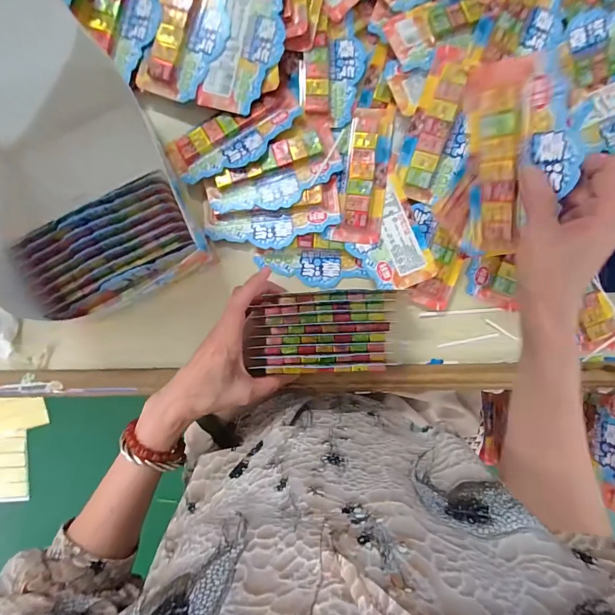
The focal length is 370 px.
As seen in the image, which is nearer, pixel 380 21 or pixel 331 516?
pixel 331 516

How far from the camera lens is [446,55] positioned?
0.363m

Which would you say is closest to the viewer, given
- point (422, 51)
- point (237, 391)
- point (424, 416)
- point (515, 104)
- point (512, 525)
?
point (512, 525)

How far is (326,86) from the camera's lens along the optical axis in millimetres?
393

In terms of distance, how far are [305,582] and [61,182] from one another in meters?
0.439

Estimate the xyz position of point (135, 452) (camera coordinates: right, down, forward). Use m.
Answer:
(-0.149, 0.125, 0.318)

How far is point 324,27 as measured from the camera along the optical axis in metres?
0.388

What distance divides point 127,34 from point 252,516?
1.504 ft

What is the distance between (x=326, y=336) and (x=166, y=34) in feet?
1.117

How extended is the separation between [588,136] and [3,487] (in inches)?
59.61

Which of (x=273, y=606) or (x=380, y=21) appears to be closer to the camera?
(x=273, y=606)

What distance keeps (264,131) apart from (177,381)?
0.268 m

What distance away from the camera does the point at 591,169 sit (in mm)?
256

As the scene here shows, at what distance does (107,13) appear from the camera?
36.9 centimetres

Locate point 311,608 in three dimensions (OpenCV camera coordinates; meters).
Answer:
(0.002, 0.132, 0.162)

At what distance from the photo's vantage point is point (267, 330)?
1.193ft

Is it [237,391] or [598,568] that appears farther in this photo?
[237,391]

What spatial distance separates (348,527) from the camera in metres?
0.207

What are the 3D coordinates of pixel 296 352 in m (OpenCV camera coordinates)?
(-0.011, 0.045, 0.367)

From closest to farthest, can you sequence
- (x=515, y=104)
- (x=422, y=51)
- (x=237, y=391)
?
(x=515, y=104), (x=237, y=391), (x=422, y=51)

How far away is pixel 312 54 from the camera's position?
38.8 centimetres

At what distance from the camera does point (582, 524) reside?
0.265 meters

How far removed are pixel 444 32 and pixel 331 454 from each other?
420 millimetres
